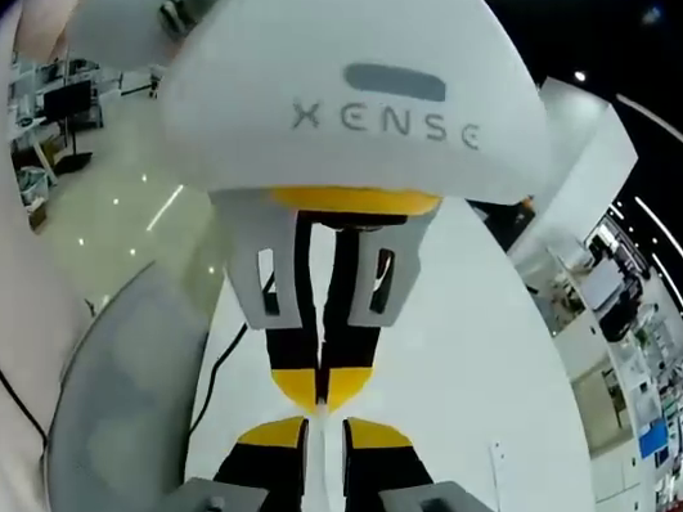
Between the surface at (512, 221) and the surface at (189, 314), the more distant from the lens is the surface at (512, 221).
The nearer to the camera, of the surface at (419, 324) and the surface at (203, 322), is the surface at (203, 322).
The camera is separated from the surface at (528, 201) by eighty-eight inches.
The distance between the lens and the surface at (495, 398) is twenty inches.
The actual distance between the surface at (495, 398) and the surface at (512, 221) is close to eighty-nine inches.
The scene depth at the surface at (129, 404) is eight inches.
